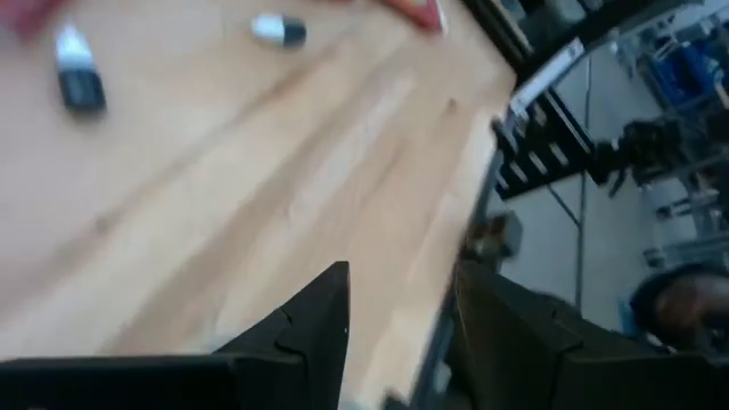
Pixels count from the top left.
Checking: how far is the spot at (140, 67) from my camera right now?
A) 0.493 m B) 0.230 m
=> B) 0.230 m
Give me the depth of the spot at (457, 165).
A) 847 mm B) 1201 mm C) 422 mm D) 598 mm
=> C) 422 mm
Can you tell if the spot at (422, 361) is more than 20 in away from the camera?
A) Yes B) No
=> B) No
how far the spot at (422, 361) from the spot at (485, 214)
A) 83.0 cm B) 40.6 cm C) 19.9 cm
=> C) 19.9 cm
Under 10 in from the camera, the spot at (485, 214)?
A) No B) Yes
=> A) No
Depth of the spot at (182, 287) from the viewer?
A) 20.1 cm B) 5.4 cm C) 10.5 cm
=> A) 20.1 cm
